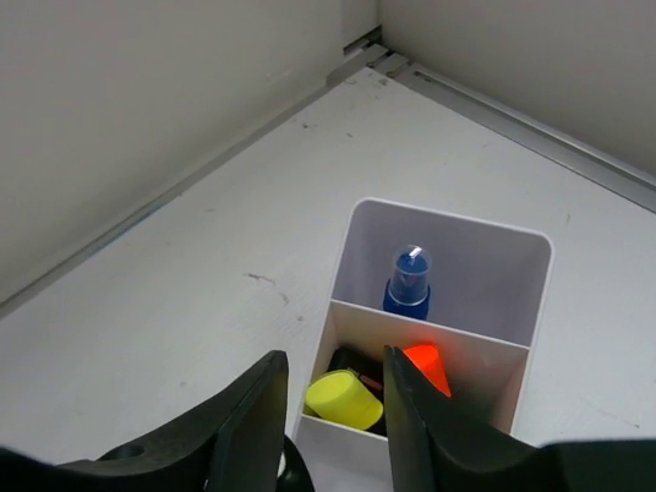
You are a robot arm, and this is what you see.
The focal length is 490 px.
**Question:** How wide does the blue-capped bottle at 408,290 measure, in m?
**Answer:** 0.018 m

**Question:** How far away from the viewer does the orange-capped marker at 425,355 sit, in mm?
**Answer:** 227 mm

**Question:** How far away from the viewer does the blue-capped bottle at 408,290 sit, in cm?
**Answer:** 22.3 cm

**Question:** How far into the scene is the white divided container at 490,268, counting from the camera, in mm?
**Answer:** 236 mm

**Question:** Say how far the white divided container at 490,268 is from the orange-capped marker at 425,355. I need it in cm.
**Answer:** 5.4 cm

